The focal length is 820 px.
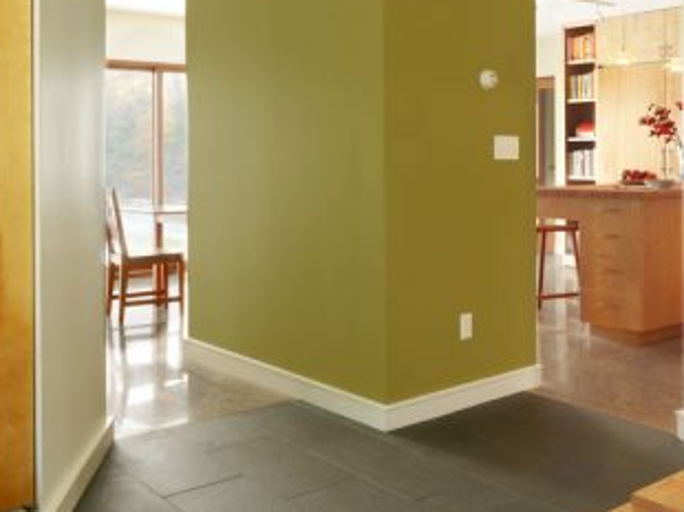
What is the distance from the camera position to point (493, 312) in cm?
403

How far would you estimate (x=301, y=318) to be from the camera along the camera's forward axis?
4207mm

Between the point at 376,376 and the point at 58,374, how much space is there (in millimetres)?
1327

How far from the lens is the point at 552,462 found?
3.22 meters

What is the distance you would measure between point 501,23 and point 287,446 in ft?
7.16

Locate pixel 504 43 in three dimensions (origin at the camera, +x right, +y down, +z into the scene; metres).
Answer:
(0.80, -1.05, 3.93)

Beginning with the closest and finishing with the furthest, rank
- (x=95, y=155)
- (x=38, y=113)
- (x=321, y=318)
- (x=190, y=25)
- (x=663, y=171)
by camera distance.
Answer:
(x=38, y=113), (x=95, y=155), (x=321, y=318), (x=190, y=25), (x=663, y=171)

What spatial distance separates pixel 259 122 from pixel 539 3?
4175 mm

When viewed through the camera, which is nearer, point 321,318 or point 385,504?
point 385,504

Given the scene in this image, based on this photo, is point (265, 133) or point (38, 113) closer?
point (38, 113)

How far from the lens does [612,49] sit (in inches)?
316

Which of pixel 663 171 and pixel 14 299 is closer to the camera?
pixel 14 299

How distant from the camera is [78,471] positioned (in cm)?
318

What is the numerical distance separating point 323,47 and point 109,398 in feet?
6.76

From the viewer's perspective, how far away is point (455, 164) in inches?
151

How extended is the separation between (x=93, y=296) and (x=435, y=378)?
59.3 inches

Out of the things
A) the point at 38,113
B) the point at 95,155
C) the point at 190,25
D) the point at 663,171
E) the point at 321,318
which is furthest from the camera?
the point at 663,171

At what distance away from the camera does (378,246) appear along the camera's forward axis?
3658 millimetres

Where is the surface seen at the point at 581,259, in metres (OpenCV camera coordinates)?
(1.58, 0.03, 5.32)

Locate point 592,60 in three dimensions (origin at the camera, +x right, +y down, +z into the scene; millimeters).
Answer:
(2659, -2072, 8358)

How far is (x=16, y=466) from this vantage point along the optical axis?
2.77 meters

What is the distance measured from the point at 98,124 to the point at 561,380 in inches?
102

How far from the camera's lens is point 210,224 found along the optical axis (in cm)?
490
